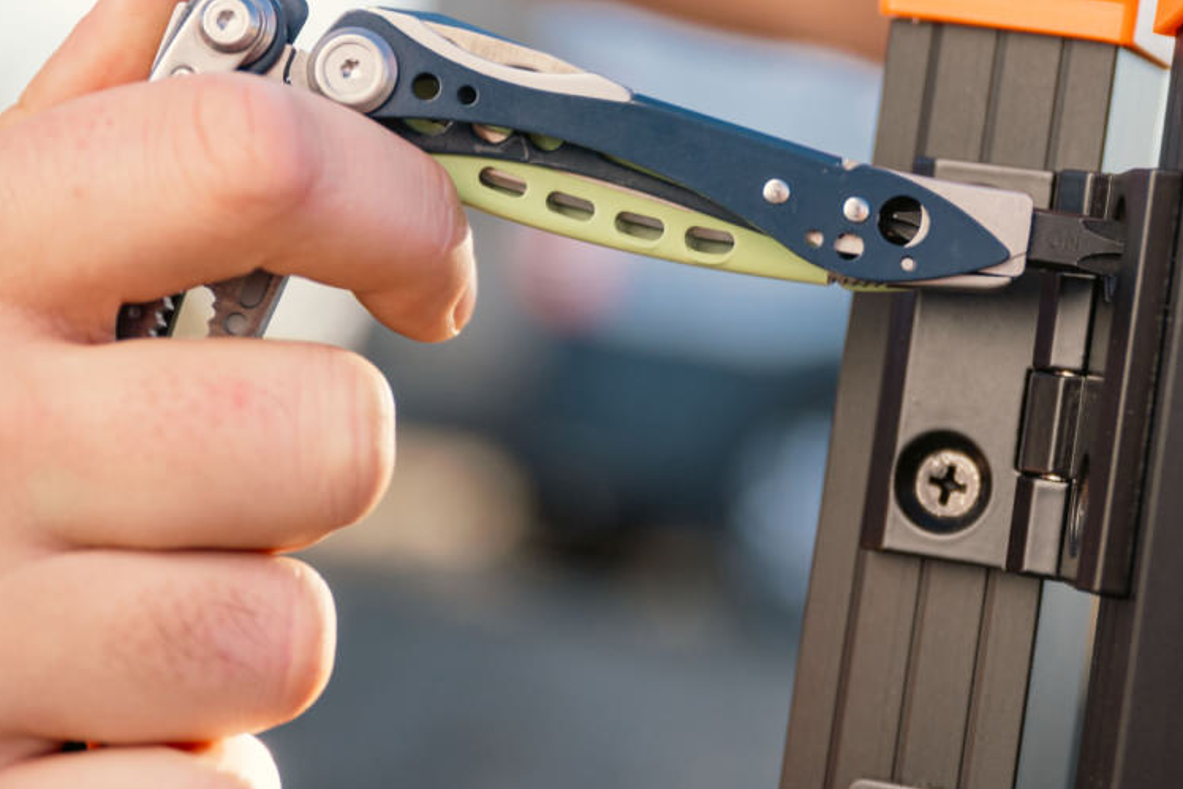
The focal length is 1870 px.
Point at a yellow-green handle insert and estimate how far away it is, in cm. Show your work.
Pixel: (619, 217)
Opposite edges: (435, 162), (827, 277)
Apparent size = sqrt((827 - 435)**2 + (277 - 162)**2) = 409 px
Actual size ~ 4.7 cm
Distance = focal length * actual size / apparent size = 1870 * 4.7 / 409 = 21.5 cm
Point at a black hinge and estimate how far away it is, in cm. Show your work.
Pixel: (1046, 397)
Opposite edges: (973, 562), (1125, 173)
Apparent size = sqrt((1125 - 973)**2 + (562 - 173)**2) = 418 px
Actual size ~ 5.1 cm
Distance = focal length * actual size / apparent size = 1870 * 5.1 / 418 = 22.8 cm
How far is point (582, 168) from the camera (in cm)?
21.5
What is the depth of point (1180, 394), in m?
0.212
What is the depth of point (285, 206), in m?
0.193
